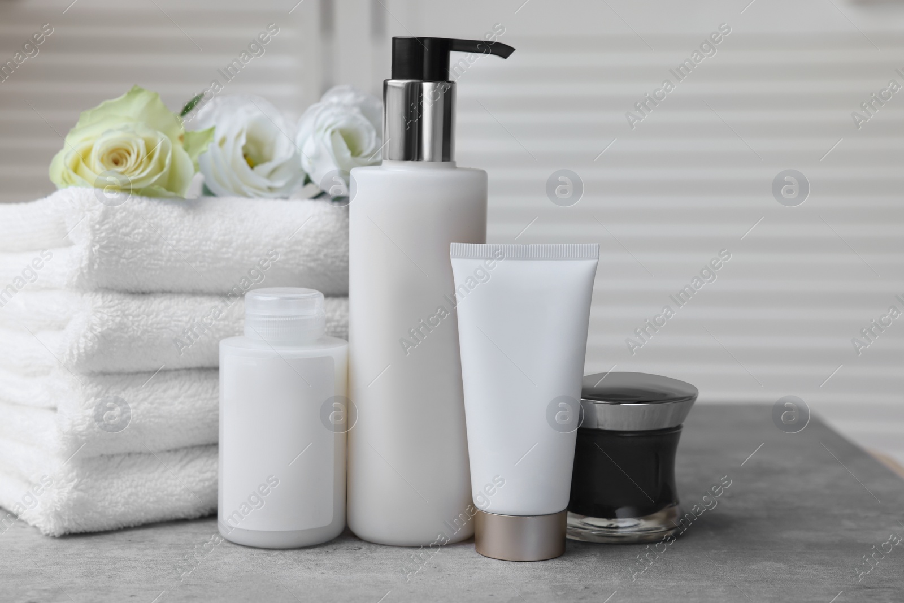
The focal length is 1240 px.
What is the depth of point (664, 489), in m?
0.523
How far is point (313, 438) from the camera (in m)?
0.510
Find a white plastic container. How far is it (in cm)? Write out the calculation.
Location: (413, 308)
Endpoints: (402, 543), (424, 40)
Apparent size = √((424 − 402)² + (543 − 40)²) = 503 px
Real size ≈ 20.7 cm
Distance = focal length × real size / apparent size = 1240 × 20.7 / 503 = 51.0 cm
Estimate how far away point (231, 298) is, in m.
0.545
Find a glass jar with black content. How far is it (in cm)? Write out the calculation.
Location: (627, 458)
Endpoints: (613, 541), (642, 372)
Apparent size = √((642 − 613)² + (541 − 372)²) = 171 px
Real size ≈ 7.1 cm
Distance = focal length × real size / apparent size = 1240 × 7.1 / 171 = 51.5 cm
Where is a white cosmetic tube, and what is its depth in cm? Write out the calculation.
Location: (521, 387)
Endpoints: (521, 558), (524, 246)
Apparent size = √((524 − 521)² + (558 − 246)²) = 312 px
Real size ≈ 12.4 cm
Distance = focal length × real size / apparent size = 1240 × 12.4 / 312 = 49.3 cm
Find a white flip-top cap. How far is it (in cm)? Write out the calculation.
Location: (284, 315)
Endpoints: (245, 313), (325, 315)
Apparent size = √((325 − 245)² + (315 − 313)²) = 80 px
Real size ≈ 3.3 cm
Distance = focal length × real size / apparent size = 1240 × 3.3 / 80 = 51.1 cm
